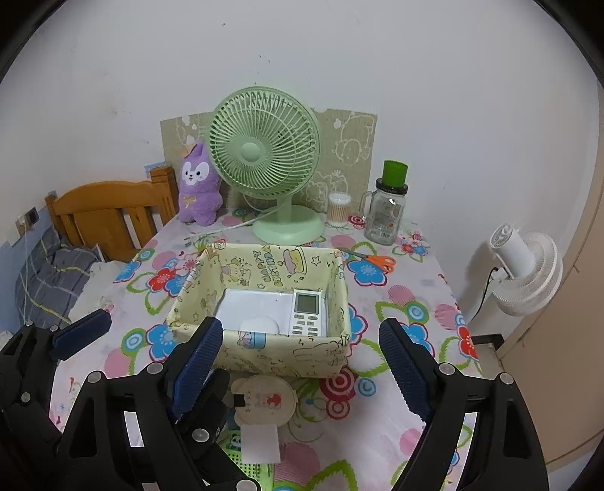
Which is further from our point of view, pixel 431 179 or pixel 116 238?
pixel 116 238

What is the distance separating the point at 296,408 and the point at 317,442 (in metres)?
0.051

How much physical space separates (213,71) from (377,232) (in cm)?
57.6

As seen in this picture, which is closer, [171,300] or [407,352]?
[407,352]

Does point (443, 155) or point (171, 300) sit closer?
point (171, 300)

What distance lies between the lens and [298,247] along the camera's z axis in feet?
1.081

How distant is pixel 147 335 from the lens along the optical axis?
0.302 meters

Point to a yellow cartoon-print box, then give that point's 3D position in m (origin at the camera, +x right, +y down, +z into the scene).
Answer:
(261,359), at (-0.043, 0.109, 0.235)

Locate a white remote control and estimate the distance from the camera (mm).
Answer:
(307,314), 322 mm

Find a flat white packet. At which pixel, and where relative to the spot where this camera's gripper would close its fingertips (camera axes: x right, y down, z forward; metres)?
(257, 306), offset (-0.069, 0.038, 0.230)

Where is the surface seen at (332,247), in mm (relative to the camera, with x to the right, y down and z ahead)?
(69, -26, 503)

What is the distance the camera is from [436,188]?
554mm

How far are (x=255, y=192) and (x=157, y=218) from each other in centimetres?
49.3

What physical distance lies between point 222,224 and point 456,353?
1.923 feet

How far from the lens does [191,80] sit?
429 mm

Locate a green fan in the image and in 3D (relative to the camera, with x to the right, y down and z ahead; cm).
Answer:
(264, 151), at (-5.7, -17.3, 34.4)

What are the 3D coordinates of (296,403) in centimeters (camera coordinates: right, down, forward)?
(-0.4, 17.5, 24.3)

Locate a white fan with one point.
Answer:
[525,272]

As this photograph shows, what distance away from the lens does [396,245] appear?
1.693 feet

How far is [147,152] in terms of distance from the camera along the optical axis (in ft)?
1.828

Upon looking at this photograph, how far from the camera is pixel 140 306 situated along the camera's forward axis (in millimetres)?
348

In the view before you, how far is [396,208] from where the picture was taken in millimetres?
457
